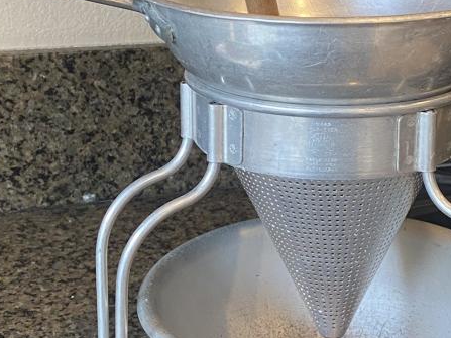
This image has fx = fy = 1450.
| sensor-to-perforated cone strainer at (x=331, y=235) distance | 93.2 cm |
